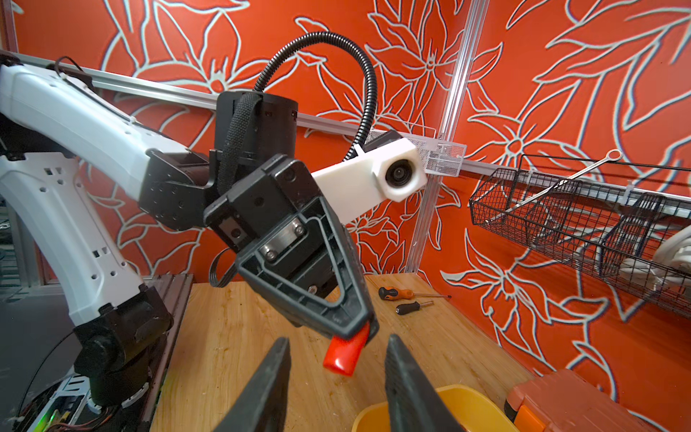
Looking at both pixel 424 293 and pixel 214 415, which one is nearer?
pixel 214 415

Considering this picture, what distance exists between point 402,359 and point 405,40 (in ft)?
2.68

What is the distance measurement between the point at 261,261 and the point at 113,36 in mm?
624

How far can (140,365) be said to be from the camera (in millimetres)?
342

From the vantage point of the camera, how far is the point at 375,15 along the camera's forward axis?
0.65m

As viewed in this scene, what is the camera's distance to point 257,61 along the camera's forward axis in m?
0.57

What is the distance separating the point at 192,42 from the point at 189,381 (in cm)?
61.6

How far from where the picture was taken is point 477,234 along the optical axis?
0.72 m

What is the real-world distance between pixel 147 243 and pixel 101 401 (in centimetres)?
36.0

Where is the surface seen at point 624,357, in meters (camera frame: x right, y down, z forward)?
(0.523, 0.250, 0.441)

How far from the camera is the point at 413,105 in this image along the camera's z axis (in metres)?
0.77

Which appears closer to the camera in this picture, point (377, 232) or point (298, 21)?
point (298, 21)

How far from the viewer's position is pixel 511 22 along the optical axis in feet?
2.15

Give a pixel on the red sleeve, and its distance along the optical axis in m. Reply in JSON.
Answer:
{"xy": [344, 355], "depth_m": 0.100}

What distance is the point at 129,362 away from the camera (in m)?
0.33

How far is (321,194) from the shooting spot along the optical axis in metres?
0.16

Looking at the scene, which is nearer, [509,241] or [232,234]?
[232,234]

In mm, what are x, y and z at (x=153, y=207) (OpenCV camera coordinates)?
(-186, -3, 243)
